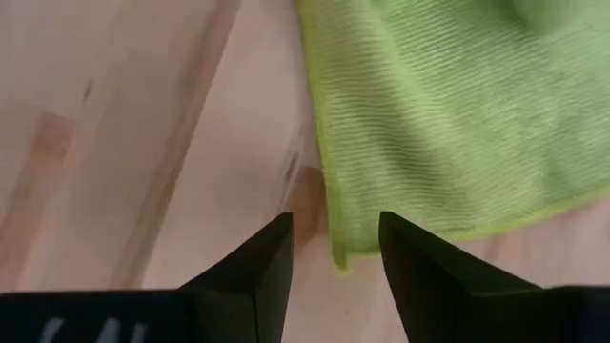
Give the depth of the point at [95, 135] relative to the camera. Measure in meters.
0.120 m
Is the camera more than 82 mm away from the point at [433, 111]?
yes
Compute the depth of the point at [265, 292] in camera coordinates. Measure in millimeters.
64 mm
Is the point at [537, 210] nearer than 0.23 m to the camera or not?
yes
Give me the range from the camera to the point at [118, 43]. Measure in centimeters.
12.1 cm
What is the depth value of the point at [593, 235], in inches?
5.0 in
